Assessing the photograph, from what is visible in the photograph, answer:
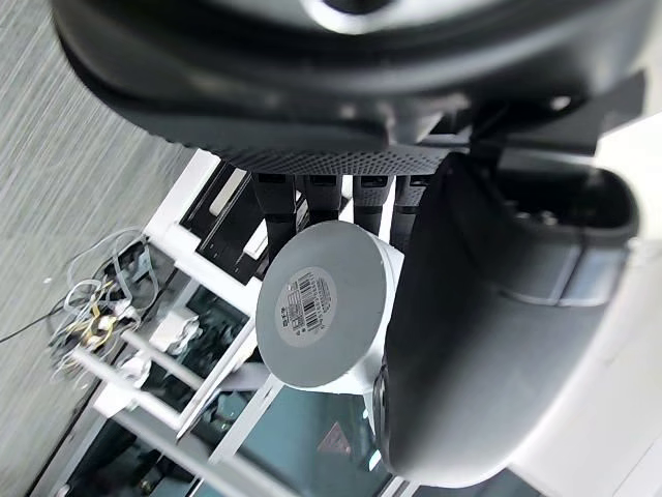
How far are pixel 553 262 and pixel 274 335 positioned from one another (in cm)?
10.5

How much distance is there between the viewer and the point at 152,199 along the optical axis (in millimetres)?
1365

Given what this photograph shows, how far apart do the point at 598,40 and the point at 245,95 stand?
46mm

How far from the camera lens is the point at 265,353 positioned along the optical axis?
12.5 centimetres

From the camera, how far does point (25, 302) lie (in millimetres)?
1088

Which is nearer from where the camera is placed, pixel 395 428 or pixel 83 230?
pixel 395 428

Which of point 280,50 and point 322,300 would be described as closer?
point 280,50

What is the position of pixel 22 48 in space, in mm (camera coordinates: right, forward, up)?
(-709, 651, 472)

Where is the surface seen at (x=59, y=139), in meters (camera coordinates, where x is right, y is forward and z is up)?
(-0.793, 0.852, 0.344)

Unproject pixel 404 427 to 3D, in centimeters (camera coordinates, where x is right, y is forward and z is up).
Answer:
(1.3, 6.6, -3.5)

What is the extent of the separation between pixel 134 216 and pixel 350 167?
1.551 meters

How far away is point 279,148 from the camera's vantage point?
0.067 metres

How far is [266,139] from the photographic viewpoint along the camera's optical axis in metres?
0.059

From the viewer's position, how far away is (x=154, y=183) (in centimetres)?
131.9

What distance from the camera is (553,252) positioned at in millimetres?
40

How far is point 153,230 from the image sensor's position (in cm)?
146.5

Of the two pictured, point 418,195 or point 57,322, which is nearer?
point 418,195

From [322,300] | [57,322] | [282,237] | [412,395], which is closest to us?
[412,395]

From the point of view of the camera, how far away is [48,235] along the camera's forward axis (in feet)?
3.297

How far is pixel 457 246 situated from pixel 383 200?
103mm

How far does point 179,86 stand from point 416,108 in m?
0.035

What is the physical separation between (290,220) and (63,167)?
3.781ft

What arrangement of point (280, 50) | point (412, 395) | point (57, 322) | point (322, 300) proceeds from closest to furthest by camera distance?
point (280, 50), point (412, 395), point (322, 300), point (57, 322)
